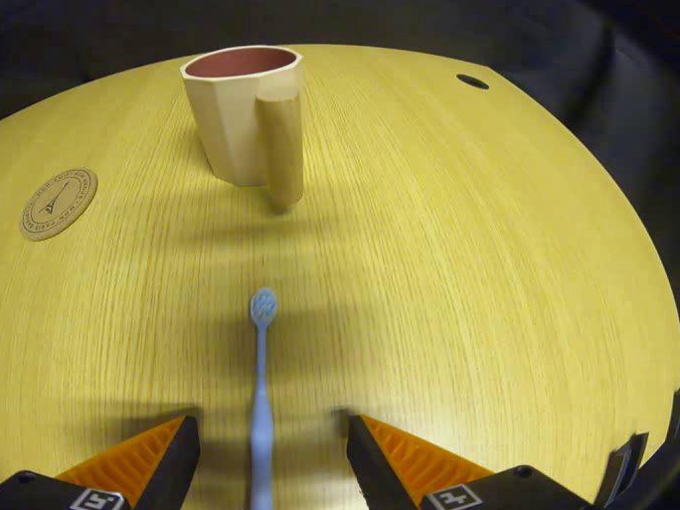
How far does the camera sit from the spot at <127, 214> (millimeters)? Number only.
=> 200
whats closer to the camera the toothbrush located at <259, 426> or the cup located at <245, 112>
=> toothbrush
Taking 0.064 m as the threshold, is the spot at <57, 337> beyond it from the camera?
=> Yes
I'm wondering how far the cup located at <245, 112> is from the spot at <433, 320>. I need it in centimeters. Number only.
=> 17.8
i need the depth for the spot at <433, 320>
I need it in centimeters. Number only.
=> 18.2
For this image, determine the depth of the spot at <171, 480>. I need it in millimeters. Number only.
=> 76
